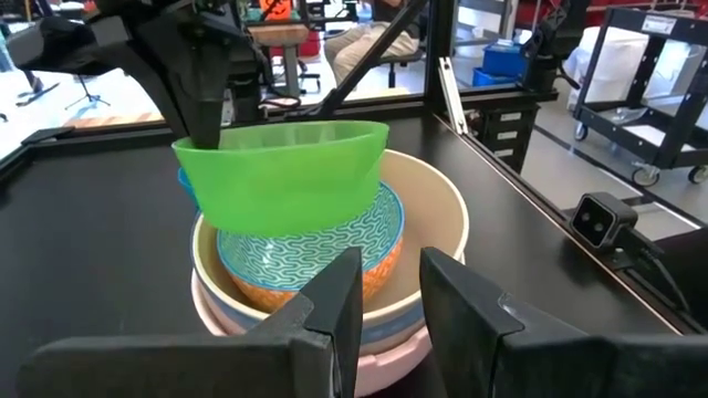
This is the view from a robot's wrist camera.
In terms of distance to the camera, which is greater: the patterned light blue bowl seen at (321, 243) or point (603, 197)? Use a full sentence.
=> Comparing point (603, 197) and the patterned light blue bowl seen at (321, 243), the more distant object is point (603, 197).
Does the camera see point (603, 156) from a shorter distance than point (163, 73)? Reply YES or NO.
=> NO
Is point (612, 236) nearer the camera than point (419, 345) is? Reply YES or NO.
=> NO
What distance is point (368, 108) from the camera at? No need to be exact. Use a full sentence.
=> The depth at point (368, 108) is 69 cm.
